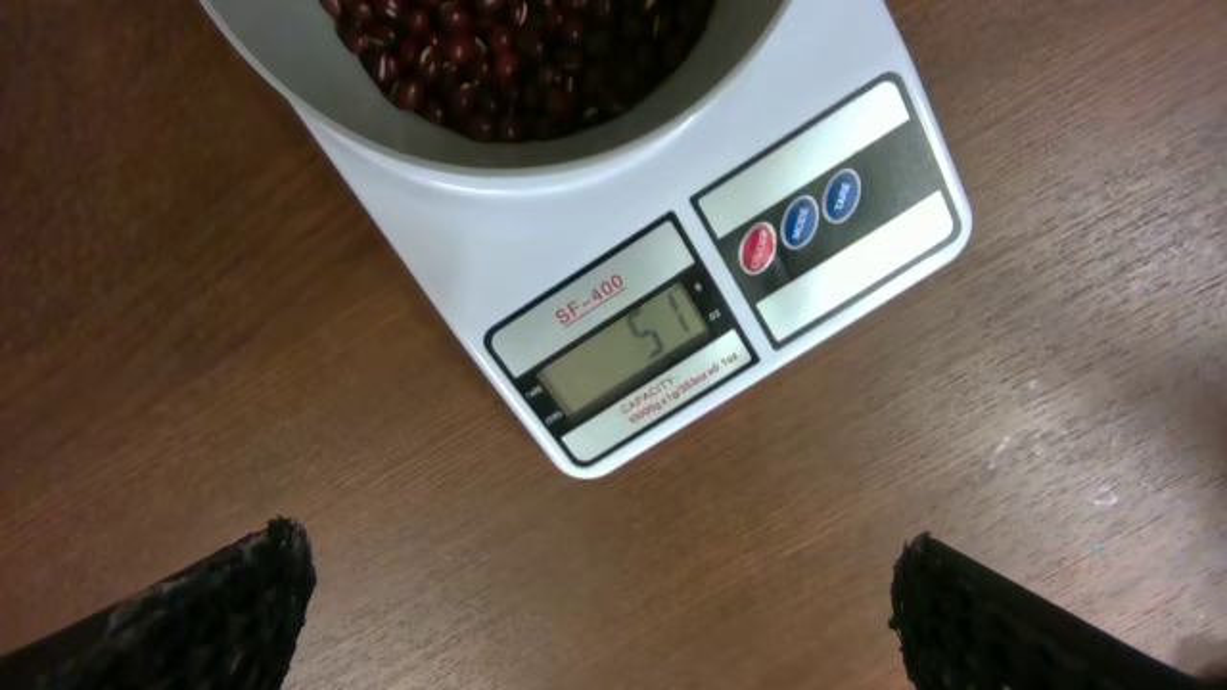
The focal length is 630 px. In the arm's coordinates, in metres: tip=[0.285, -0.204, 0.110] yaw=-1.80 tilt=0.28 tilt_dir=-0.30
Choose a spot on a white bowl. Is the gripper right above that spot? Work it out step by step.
White bowl: at (384, 133)
Where the gripper would land: (605, 396)
Error right in the image ≈ -0.046 m
Error up in the image ≈ 0.070 m
Image right, in the arm's axes = (cos(yaw), sin(yaw)) = (cos(-1.80), sin(-1.80)) = (-0.227, -0.974)
Image up, in the arm's axes = (-sin(yaw), cos(yaw)) = (0.974, -0.227)
Move = error right × image right + error up × image up = -0.046 × (-0.227, -0.974) + 0.070 × (0.974, -0.227) = (0.079, 0.029) m
Target = tip + move = (0.285, -0.204) + (0.079, 0.029) = (0.364, -0.175) m
Length of the move = √(0.079² + 0.029²) = 0.084 m
Lined up (within 0.02 m)? 0.084 ≥ 0.02, so no
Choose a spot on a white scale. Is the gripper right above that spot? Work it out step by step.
White scale: at (842, 288)
Where the gripper would land: (605, 396)
Error right in the image ≈ 0.074 m
Error up in the image ≈ 0.035 m
Image right, in the arm's axes = (cos(yaw), sin(yaw)) = (cos(-1.80), sin(-1.80)) = (-0.227, -0.974)
Image up, in the arm's axes = (-sin(yaw), cos(yaw)) = (0.974, -0.227)
Move = error right × image right + error up × image up = 0.074 × (-0.227, -0.974) + 0.035 × (0.974, -0.227) = (0.017, -0.080) m
Target = tip + move = (0.285, -0.204) + (0.017, -0.080) = (0.302, -0.284) m
Length of the move = √(0.017² + (-0.080)²) = 0.082 m
Lined up (within 0.02 m)? 0.082 ≥ 0.02, so no
